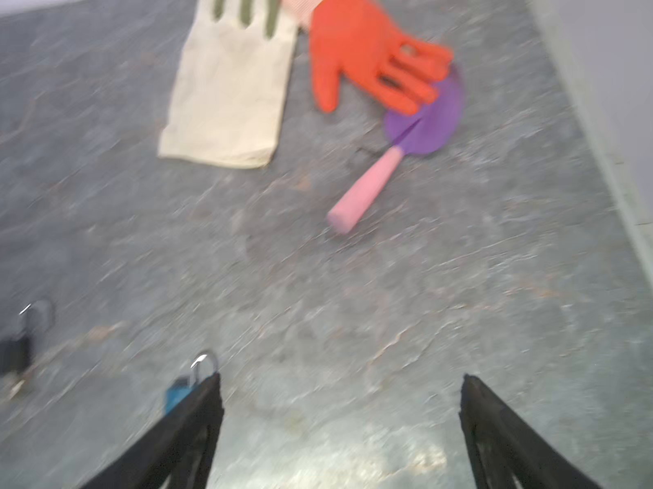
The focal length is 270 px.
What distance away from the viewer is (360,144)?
295 mm

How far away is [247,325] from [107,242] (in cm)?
17.3

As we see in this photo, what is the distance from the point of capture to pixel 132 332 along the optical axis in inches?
10.95

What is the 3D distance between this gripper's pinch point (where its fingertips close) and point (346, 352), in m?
0.167

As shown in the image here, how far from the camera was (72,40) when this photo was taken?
360mm

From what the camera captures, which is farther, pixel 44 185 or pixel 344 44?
pixel 44 185

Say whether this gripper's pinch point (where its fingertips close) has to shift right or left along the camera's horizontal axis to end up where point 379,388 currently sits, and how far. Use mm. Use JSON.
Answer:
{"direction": "right", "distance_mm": 44}

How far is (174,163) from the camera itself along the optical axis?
0.311 m

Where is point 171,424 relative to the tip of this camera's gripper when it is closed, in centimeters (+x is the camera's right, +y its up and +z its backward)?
(-4.6, 0.2, 1.8)

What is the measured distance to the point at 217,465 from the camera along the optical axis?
9.76 inches

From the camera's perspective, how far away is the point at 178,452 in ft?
0.268

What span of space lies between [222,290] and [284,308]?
64mm

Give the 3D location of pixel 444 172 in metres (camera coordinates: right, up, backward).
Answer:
(0.125, 0.071, -0.281)

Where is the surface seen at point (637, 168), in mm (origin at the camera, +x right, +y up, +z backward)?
(310, 71, -254)

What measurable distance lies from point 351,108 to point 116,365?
0.338m

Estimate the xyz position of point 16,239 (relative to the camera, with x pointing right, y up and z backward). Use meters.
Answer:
(-0.327, 0.006, -0.310)

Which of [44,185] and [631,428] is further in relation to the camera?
[44,185]

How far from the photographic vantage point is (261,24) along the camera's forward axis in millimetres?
325

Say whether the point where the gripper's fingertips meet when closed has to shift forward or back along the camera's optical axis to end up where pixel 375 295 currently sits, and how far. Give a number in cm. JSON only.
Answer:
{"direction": "forward", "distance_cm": 16.7}

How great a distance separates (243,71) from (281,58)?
0.150 feet

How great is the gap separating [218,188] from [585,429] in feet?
1.305

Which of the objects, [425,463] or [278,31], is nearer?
[425,463]

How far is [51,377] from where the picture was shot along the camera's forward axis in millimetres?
277

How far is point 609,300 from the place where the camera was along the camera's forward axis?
9.57 inches

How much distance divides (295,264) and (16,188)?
12.82 inches
